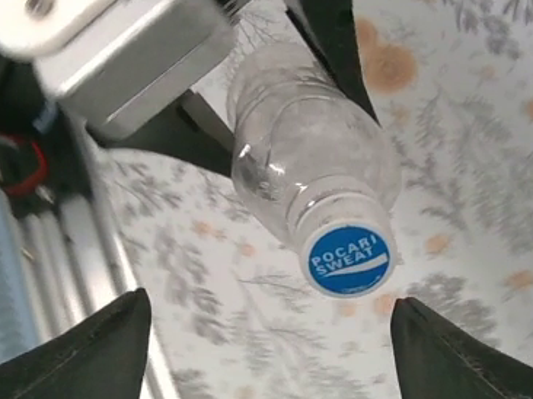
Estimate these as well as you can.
Looking at the image, is the white bottle cap situated on the gripper's left or right?
right
How far is the white bottle cap in front of your fingers, counting only the direction they point? [mm] Digits only.
25
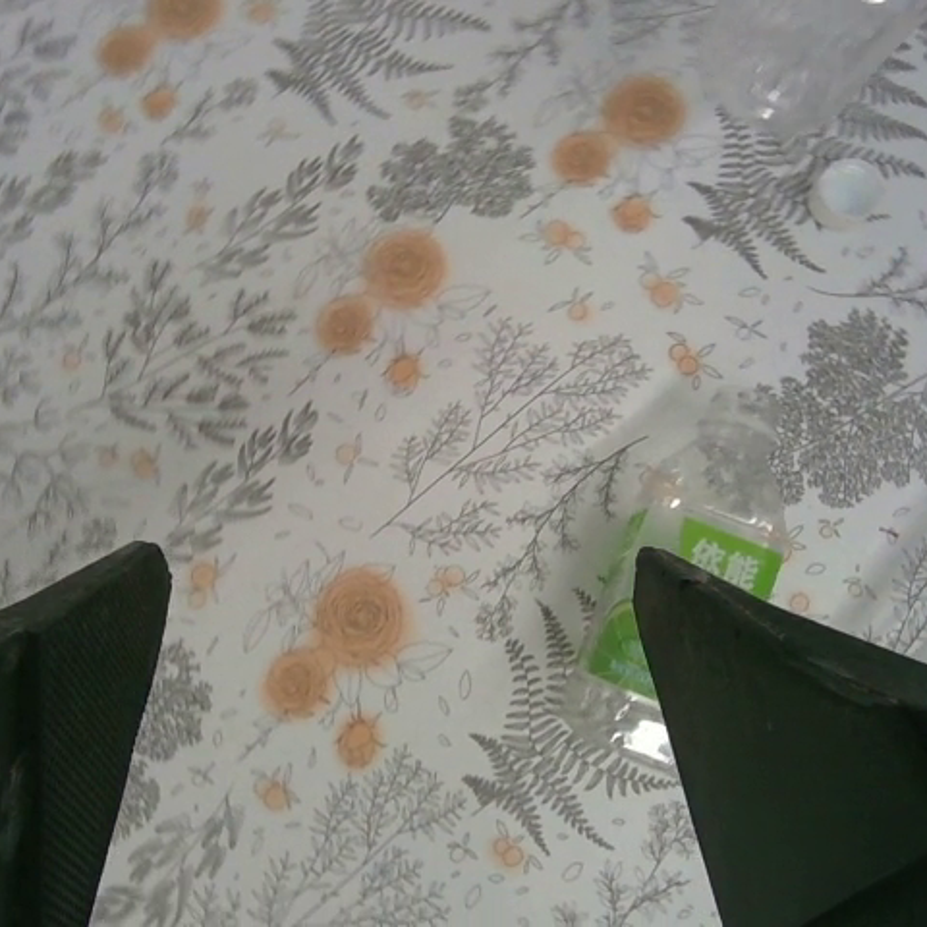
Looking at the image, is the white cap situated on the gripper's left or right?
right
How far is the white cap in front of your fingers, counting only the direction they point? [mm] Digits only.
251
